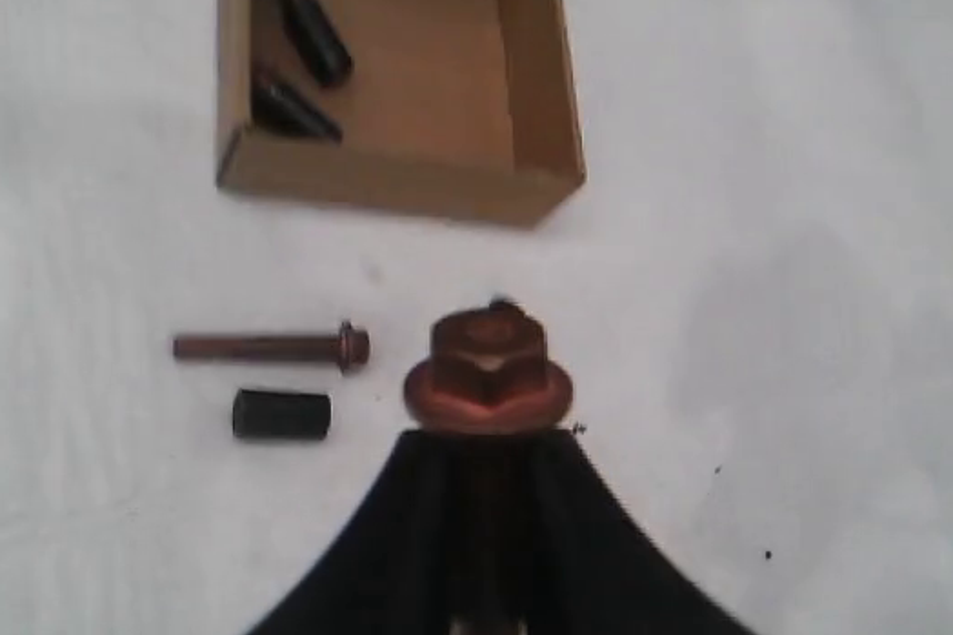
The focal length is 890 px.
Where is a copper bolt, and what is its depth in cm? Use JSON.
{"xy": [348, 348], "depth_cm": 32.2}
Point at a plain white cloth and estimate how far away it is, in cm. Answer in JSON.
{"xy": [792, 290], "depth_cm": 44.8}
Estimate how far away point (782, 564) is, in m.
0.39
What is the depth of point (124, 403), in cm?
29.8
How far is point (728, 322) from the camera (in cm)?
42.3
